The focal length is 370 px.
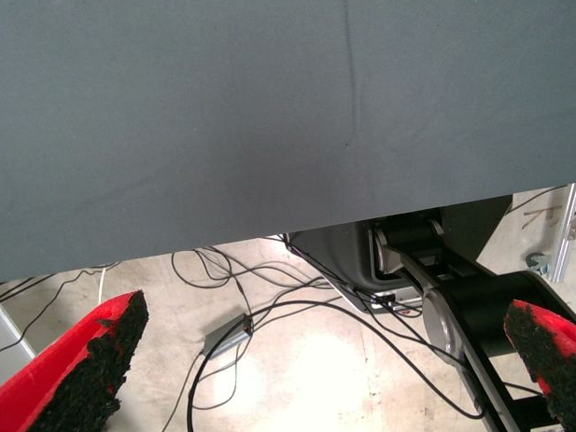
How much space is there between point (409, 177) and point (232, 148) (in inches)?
5.62

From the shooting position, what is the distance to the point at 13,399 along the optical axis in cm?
6.2

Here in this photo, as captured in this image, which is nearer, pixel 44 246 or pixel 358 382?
pixel 44 246

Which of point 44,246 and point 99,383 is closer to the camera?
point 99,383

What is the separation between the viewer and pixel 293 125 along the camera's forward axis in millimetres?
270

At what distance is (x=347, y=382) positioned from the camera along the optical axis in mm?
1846

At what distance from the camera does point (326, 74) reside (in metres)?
0.26

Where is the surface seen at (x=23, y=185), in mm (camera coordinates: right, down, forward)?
(-199, -23, 275)

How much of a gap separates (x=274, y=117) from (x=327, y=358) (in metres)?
1.69

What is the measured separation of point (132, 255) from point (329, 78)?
21.4 centimetres

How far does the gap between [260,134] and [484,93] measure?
6.70 inches

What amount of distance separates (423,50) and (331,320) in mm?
1524

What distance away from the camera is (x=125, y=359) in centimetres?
8.3

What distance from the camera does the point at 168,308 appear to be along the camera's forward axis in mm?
1599

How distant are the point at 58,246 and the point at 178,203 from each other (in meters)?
0.11

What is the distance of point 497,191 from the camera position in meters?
0.31

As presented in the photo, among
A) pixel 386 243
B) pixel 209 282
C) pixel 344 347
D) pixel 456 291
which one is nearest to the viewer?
pixel 456 291

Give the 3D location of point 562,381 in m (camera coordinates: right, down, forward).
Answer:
(0.058, 0.035, 0.074)

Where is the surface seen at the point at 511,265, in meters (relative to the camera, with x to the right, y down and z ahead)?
(0.993, 0.220, 1.588)

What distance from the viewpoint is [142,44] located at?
0.784ft

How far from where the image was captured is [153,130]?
264 mm

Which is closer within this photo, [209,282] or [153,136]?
[153,136]

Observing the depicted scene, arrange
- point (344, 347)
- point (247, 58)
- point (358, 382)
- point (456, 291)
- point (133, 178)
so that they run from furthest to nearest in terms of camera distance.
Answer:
point (358, 382)
point (344, 347)
point (456, 291)
point (133, 178)
point (247, 58)
